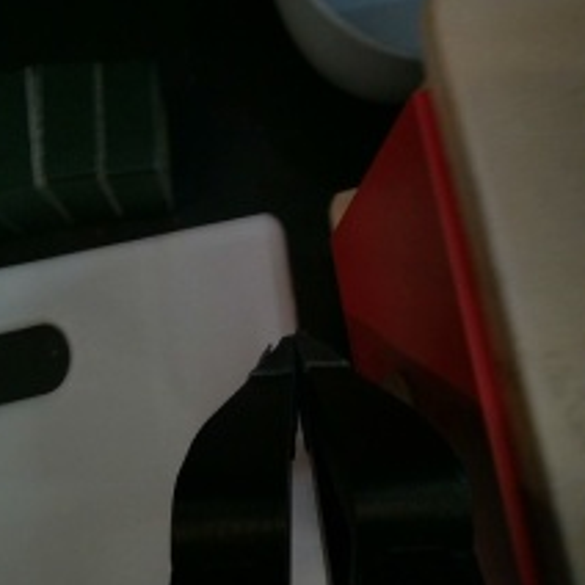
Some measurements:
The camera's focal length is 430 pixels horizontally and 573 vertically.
What's the as-the-crow-flies distance from the spot at (271, 547) to the blue-grey bowl @ (362, 15) (mm)? Digits only.
202
How far is the spot at (175, 409) located from the spot at (326, 373) (mm)? Digits only.
90
Tell me if the blue-grey bowl @ (362, 15) is nearer to the camera than 280 mm. Yes or no?
Yes.
